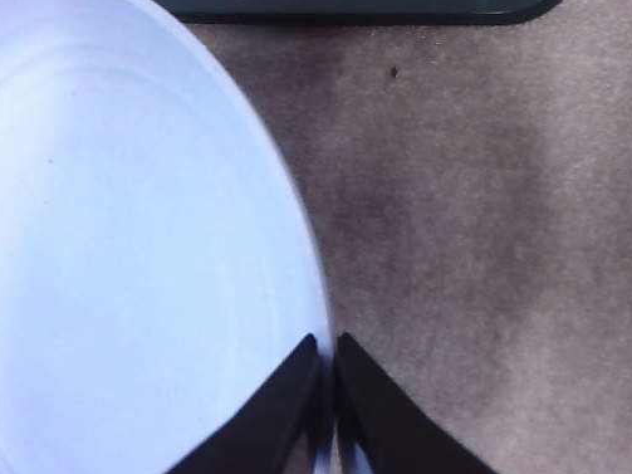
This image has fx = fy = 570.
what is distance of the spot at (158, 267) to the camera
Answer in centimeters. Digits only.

15.8

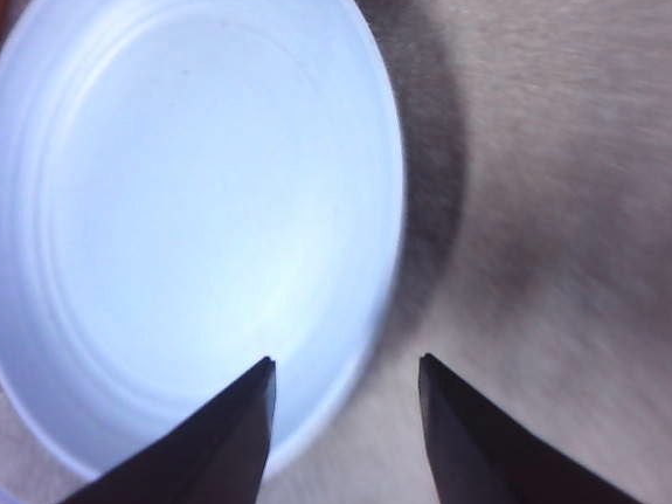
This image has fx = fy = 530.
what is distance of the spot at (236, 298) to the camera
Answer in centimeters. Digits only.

19.5

